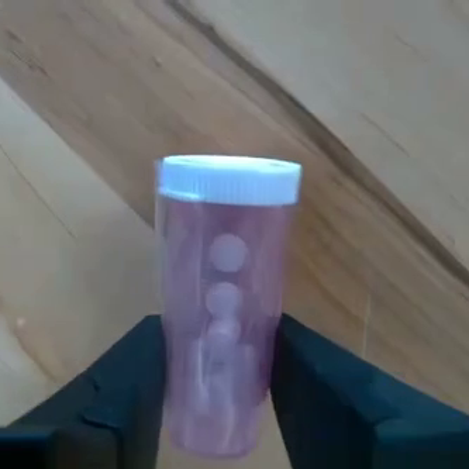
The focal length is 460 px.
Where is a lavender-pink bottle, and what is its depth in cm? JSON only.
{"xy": [227, 196], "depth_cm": 8.3}
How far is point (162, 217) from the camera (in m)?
0.09
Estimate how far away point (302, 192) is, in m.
0.10
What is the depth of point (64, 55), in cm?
10.7
